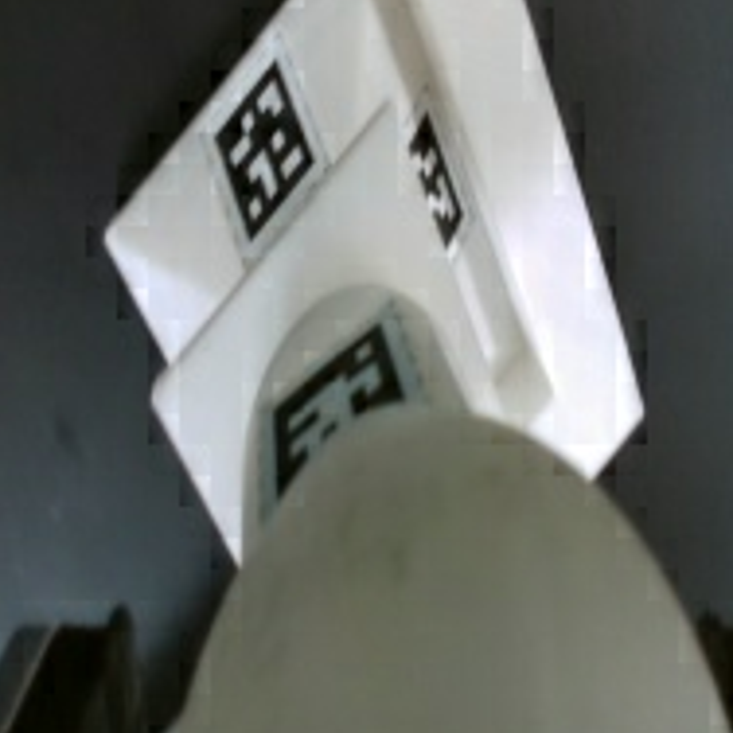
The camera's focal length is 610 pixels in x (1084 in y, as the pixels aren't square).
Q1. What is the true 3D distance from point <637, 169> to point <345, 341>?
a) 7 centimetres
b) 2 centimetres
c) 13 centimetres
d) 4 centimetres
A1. c

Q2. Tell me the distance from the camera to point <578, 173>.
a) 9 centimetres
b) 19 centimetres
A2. b

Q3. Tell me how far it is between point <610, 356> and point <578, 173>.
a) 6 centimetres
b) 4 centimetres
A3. b

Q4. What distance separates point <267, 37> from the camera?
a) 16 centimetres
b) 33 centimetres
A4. a

